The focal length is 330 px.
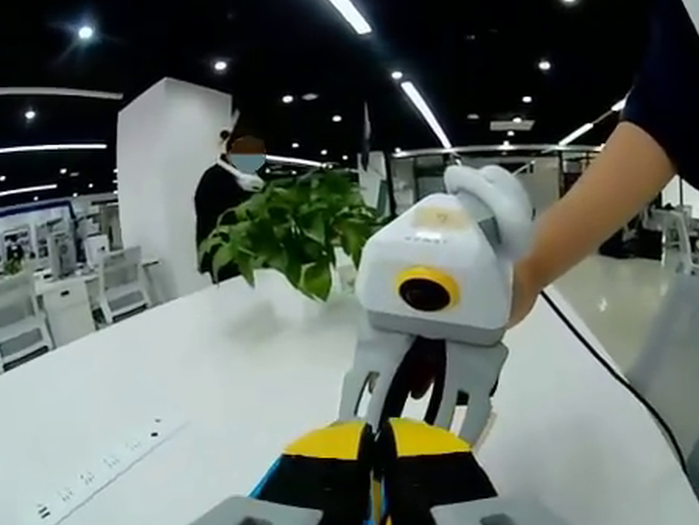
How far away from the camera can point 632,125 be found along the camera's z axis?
0.588ft

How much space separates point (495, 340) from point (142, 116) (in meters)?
3.824

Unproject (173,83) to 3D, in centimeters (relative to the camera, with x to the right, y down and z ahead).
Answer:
(-184.5, -184.1, 267.2)

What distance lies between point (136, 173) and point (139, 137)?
1.267 feet

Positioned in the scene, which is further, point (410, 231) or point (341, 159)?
point (341, 159)

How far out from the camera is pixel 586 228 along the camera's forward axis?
19.3 cm

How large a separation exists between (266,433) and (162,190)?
3022 mm

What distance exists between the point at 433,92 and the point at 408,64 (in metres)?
0.919

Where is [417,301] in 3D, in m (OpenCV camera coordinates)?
(0.030, 0.017, 0.142)

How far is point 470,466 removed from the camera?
68 mm

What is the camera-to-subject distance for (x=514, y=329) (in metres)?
0.542

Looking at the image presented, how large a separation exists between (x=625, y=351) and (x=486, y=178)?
2.562m

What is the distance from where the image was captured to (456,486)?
60mm

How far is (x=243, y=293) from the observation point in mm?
1037

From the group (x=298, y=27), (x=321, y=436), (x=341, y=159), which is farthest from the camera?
(x=341, y=159)

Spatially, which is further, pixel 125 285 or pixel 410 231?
pixel 125 285

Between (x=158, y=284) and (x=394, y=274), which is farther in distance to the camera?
(x=158, y=284)

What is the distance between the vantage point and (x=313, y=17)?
8.177 feet

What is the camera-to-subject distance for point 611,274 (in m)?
3.452

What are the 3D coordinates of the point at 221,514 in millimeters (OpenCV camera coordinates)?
(-27, 50, 48)

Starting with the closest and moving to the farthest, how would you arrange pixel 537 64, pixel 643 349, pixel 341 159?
pixel 643 349 < pixel 537 64 < pixel 341 159

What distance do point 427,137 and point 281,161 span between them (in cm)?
257.0

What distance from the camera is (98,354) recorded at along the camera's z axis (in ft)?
1.866
